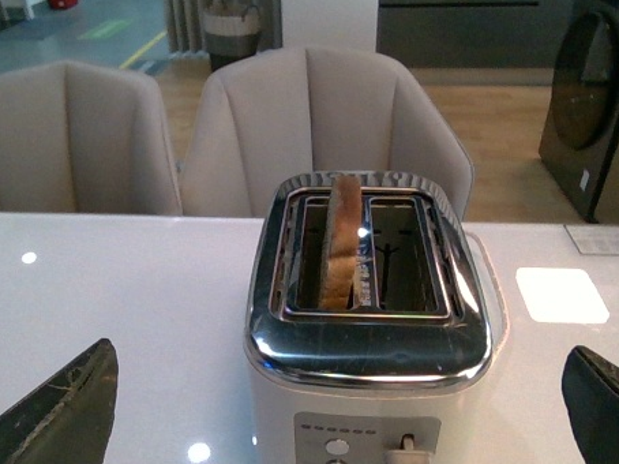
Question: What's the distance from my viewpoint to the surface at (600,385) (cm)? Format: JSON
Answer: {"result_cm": 9.0}

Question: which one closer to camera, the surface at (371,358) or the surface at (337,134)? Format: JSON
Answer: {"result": "surface at (371,358)"}

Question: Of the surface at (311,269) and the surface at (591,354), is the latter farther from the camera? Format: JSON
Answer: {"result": false}

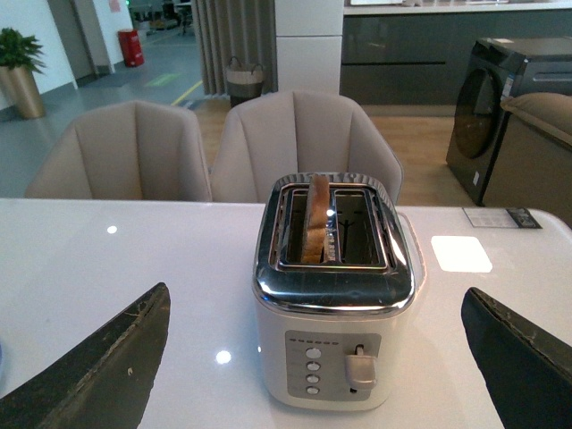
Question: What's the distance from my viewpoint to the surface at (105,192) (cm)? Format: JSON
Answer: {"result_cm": 95.1}

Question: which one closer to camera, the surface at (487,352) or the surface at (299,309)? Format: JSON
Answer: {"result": "surface at (487,352)"}

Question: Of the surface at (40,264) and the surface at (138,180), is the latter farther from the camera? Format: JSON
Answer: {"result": true}

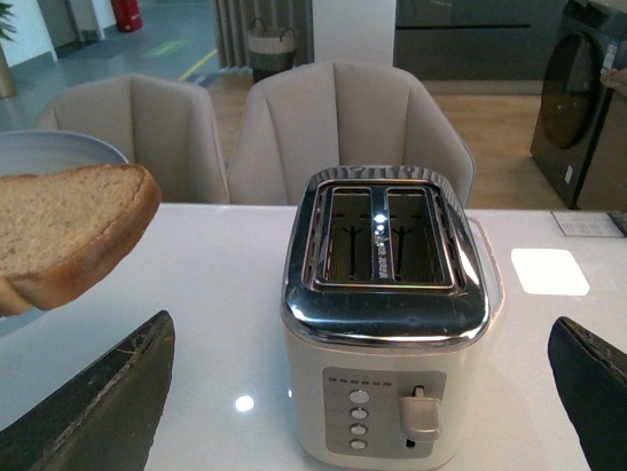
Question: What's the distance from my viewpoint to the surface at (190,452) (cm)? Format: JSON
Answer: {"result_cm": 43.3}

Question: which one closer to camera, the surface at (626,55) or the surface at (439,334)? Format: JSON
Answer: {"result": "surface at (439,334)"}

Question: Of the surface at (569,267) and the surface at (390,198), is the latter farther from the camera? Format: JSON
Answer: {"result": false}

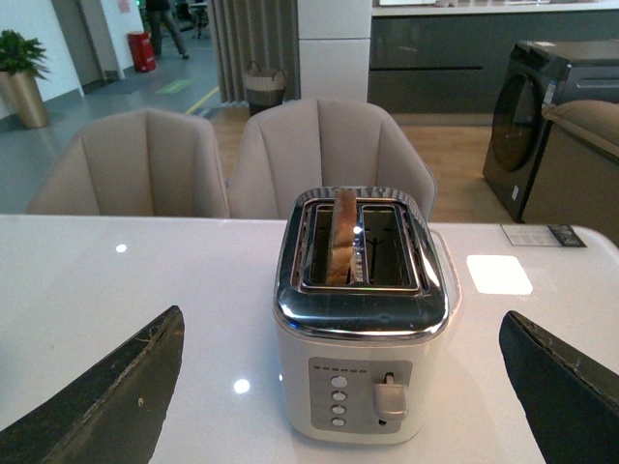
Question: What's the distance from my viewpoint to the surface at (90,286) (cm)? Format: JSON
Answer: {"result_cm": 64.4}

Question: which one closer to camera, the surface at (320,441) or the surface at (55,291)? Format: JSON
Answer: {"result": "surface at (320,441)"}

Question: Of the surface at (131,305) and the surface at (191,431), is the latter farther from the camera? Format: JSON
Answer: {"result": false}

